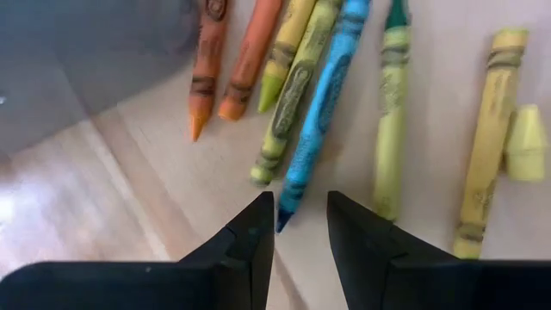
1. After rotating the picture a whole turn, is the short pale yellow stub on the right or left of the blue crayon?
right
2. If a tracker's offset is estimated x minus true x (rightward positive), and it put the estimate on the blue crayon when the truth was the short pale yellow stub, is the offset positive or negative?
negative
